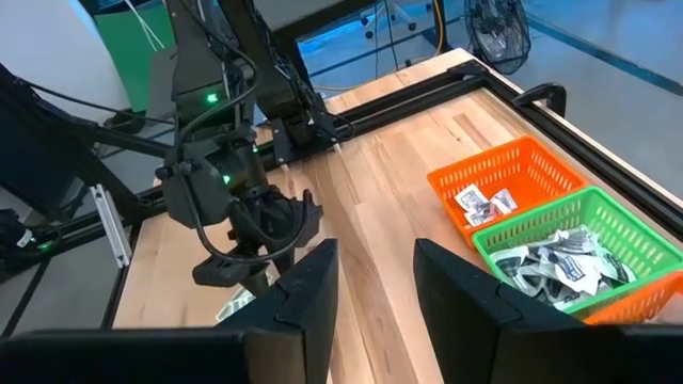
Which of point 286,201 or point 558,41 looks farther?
point 558,41

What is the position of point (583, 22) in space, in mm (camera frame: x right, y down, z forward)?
(1627, -1170, 2353)

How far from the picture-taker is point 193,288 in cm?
52.0

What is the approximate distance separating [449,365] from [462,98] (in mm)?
654

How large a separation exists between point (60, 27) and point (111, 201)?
294.1cm

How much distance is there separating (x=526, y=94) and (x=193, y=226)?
1.752ft

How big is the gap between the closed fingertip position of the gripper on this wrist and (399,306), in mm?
327

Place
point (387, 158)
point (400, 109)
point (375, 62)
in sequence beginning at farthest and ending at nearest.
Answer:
point (375, 62)
point (400, 109)
point (387, 158)

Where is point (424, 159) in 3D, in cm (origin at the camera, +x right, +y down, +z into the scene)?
(12.8, -5.5, 57.5)

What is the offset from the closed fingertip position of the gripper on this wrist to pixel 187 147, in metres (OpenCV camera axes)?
(-0.162, -0.061, 0.215)

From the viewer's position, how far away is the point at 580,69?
201.5 centimetres

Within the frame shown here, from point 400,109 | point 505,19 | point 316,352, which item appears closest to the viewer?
point 316,352

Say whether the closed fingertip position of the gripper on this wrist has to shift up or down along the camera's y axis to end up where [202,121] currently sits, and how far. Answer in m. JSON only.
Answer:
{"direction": "up", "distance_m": 0.090}

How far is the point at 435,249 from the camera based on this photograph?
9.5 centimetres

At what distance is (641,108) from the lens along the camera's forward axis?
167.6 cm

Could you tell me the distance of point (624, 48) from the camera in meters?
2.031

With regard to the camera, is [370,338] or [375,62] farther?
[375,62]

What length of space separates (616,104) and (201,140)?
2105 millimetres

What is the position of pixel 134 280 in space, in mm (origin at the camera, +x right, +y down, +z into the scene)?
(-352, 145, 567)

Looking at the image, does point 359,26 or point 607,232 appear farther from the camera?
point 359,26

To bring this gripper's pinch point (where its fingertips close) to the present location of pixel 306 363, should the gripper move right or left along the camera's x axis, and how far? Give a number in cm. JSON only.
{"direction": "left", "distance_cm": 1.8}

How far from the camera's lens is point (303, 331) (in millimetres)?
58

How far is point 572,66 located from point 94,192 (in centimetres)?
243.9

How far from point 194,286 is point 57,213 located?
2.525 meters

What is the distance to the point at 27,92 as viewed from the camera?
1.591 feet

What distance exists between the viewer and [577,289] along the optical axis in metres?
0.317

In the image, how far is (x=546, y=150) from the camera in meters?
0.438
